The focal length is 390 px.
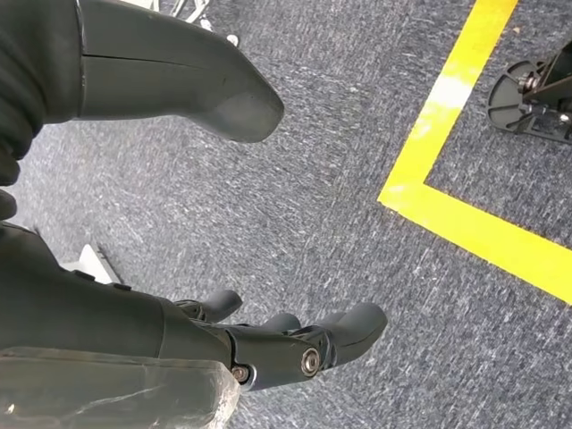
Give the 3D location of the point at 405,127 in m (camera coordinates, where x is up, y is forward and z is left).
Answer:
(0.157, 0.698, -0.215)

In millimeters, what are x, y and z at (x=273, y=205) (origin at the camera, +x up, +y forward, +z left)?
(21, 880, 27)

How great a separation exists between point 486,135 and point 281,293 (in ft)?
1.623

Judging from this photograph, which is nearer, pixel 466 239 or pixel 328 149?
pixel 466 239

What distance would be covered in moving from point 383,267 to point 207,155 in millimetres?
589

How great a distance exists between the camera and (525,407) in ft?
1.753

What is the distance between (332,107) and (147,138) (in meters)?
0.721

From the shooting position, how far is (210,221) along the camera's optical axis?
101.7 cm

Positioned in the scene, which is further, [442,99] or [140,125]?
[140,125]

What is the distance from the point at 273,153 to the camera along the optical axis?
2.947ft

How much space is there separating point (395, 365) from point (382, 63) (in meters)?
0.557

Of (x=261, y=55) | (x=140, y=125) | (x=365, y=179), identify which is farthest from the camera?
(x=140, y=125)

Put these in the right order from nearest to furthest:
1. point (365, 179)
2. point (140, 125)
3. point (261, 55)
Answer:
point (365, 179)
point (261, 55)
point (140, 125)

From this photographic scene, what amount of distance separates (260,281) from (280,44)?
566 mm

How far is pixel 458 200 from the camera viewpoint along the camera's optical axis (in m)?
0.624

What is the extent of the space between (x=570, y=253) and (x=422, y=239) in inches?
8.03

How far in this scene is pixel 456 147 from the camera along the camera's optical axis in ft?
2.085

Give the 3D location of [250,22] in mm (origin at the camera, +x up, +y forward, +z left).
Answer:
(498, 1001, 92)

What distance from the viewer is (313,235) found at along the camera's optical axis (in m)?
0.799

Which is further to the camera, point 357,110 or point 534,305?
point 357,110

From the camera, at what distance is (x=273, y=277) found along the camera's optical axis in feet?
2.807

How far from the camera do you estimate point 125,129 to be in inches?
54.39

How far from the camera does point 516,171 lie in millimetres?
576
